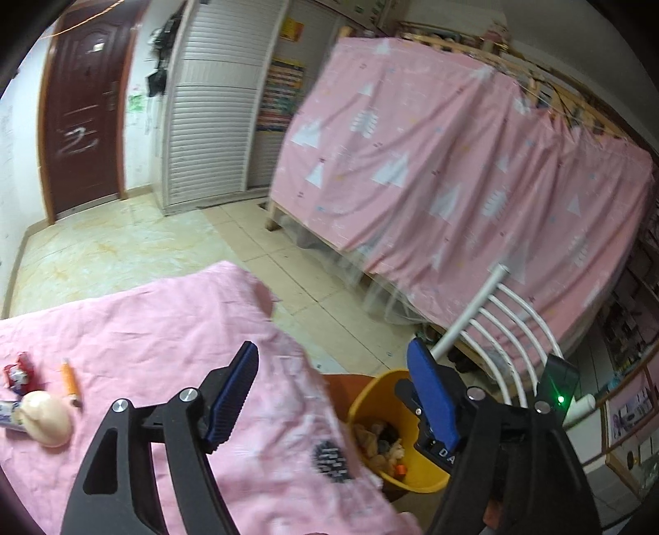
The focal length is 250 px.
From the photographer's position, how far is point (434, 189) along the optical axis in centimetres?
112.6

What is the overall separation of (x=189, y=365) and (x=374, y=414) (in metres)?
0.434

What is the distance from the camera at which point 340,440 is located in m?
0.231

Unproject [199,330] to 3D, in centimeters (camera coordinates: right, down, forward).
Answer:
(-14.8, 5.7, 25.5)

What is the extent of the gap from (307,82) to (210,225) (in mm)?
1557

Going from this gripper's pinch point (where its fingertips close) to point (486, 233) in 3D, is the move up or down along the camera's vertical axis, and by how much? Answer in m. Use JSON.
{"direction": "up", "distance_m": 0.263}

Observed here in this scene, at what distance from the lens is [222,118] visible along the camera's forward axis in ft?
4.926

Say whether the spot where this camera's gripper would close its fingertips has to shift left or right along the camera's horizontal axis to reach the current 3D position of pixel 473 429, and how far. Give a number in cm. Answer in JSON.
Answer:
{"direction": "right", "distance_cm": 4.2}

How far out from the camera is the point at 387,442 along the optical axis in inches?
19.15

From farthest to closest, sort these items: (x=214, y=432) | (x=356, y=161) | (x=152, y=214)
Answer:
(x=152, y=214) > (x=356, y=161) > (x=214, y=432)

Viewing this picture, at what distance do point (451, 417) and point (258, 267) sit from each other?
61.14 inches

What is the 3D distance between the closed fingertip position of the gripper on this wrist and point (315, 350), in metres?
1.105

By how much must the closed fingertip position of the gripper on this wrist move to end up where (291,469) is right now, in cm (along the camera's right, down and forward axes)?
(-3.4, 12.8, 4.2)

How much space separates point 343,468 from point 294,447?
53 mm

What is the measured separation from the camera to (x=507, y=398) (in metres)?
0.386

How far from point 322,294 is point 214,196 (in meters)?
1.316

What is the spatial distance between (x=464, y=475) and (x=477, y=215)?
126.1 centimetres

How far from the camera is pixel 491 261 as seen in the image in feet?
3.452

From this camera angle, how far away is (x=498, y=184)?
3.036 ft

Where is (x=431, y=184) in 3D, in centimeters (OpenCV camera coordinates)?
(49.3, -47.2, 111.4)

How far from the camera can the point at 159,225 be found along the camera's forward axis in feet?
5.161

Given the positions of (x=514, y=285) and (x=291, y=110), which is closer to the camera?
(x=514, y=285)

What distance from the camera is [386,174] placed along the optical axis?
120.6cm

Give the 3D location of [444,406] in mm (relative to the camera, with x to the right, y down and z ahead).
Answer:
(38, 42, 70)

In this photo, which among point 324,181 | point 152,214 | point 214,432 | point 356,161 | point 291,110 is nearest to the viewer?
point 214,432

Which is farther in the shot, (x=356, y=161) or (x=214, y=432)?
(x=356, y=161)

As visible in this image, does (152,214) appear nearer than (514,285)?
No
